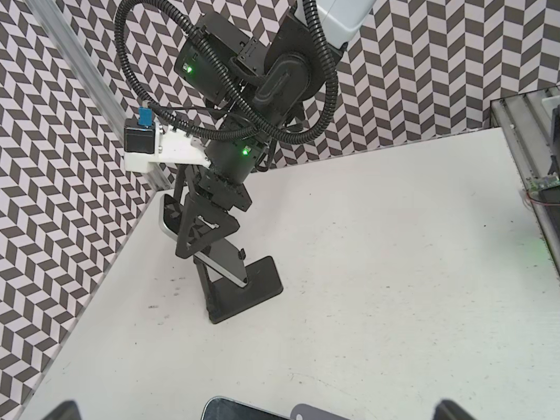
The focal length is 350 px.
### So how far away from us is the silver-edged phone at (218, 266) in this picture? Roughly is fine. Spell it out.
Forty-six centimetres.

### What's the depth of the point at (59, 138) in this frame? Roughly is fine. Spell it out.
Sixty-five centimetres.

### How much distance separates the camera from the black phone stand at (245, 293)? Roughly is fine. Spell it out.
Fifty-one centimetres.

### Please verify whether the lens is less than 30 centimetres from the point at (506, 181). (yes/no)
No.

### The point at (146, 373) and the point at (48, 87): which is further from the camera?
The point at (48, 87).

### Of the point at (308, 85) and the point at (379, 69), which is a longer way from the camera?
The point at (379, 69).

